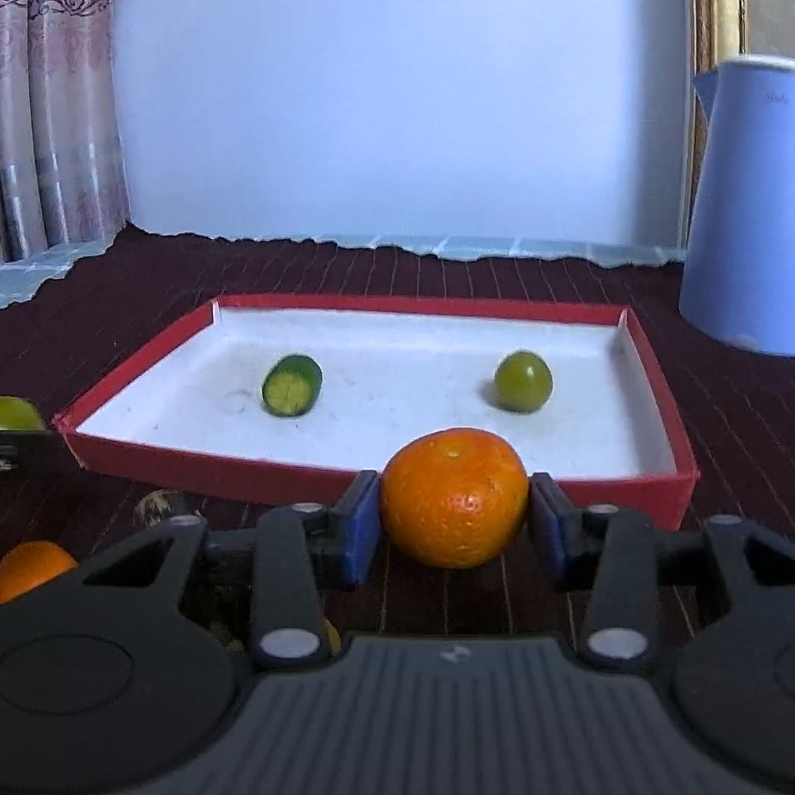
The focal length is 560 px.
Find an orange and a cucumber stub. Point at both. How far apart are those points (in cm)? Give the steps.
Orange: at (454, 488), depth ≈ 12.5 cm
Cucumber stub: at (292, 387), depth ≈ 31.7 cm
Offset in the image plane ≈ 9.5 cm
Depth offset = 31.7 − 12.5 = 19.2 cm
Straight-line distance = √(offset in the image plane² + depth offset²) = √(9.5² + 19.2²) = 21.4 cm
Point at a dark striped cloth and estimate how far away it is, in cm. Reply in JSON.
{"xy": [775, 427], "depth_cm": 30.2}
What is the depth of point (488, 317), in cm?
39.7
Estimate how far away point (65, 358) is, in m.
0.399
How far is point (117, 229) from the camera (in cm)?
119.0
